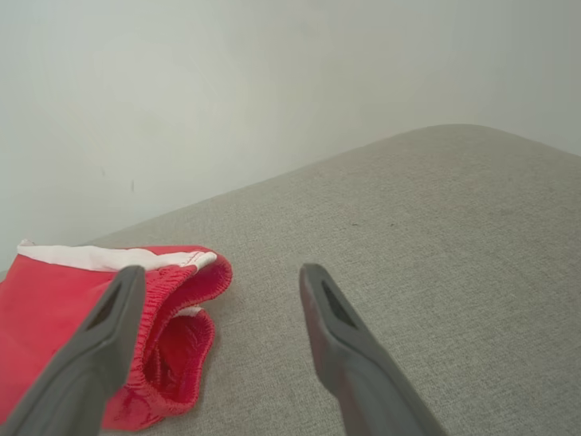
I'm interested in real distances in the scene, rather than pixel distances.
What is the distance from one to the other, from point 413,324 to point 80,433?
198mm

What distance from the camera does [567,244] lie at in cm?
26.4

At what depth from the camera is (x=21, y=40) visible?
1.526 feet

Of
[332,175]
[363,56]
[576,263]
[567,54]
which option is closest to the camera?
[576,263]

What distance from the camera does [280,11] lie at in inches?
21.20

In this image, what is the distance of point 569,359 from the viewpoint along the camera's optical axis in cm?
19.7

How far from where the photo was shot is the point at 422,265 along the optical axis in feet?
0.879

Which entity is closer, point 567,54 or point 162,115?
point 162,115

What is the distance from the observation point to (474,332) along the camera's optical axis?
218 millimetres

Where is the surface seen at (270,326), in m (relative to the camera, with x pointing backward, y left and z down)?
(-0.244, 0.013, 0.069)

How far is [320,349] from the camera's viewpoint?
87mm

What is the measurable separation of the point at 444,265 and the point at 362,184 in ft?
0.466

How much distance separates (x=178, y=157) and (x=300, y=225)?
0.317 meters

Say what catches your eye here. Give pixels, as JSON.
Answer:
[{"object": "garment", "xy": [45, 331]}]

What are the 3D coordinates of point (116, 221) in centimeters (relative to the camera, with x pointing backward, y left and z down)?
(-59.6, 27.9, 0.5)

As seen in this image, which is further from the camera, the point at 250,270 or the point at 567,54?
the point at 567,54

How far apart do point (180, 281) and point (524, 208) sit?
253 mm

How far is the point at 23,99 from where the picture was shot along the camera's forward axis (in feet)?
1.616
